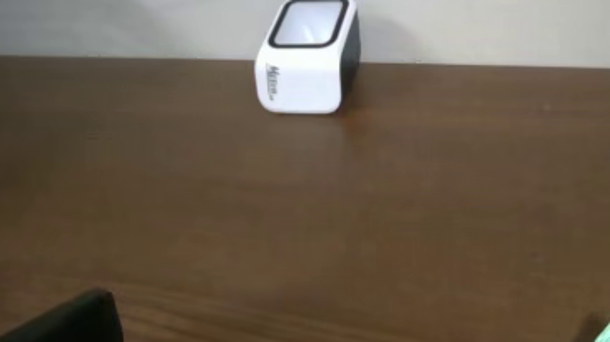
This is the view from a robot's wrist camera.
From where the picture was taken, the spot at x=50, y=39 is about 82.1 cm away.
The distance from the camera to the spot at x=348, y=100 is 56.5 cm.
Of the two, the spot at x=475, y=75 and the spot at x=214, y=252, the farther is the spot at x=475, y=75.
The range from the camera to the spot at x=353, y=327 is 32.0 cm.
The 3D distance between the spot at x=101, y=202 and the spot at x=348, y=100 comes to 24.8 cm.
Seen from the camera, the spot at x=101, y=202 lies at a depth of 48.0 cm.
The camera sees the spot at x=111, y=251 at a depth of 42.1 cm.
